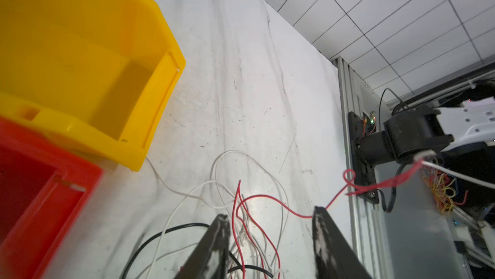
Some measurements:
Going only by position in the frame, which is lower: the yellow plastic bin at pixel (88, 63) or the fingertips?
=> the fingertips
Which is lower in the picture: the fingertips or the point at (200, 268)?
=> the point at (200, 268)
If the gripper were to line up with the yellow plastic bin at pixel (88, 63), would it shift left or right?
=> left
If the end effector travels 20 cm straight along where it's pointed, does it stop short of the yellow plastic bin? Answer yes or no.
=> no
